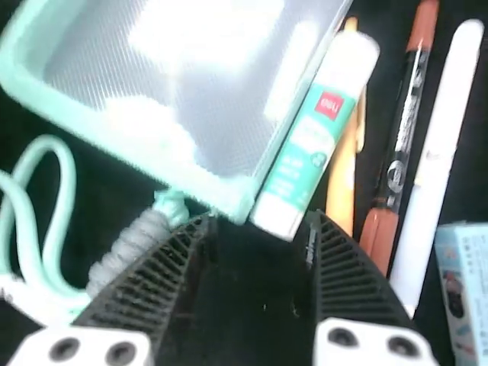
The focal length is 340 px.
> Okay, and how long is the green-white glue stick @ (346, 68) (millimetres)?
87 mm
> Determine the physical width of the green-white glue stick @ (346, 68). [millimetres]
18 mm
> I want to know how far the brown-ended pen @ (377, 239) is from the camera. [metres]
0.135 m
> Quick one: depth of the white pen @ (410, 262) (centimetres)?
13.4 cm
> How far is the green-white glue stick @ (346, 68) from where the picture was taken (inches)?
5.3 in
